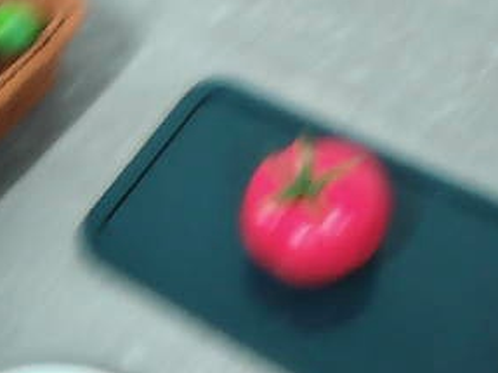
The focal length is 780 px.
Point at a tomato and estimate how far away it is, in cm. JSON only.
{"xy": [318, 202], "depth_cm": 40.9}
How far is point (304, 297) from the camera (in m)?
0.450
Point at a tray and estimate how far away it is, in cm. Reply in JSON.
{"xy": [413, 340], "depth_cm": 43.2}
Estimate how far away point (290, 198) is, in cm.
41.2
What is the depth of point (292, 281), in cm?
45.5
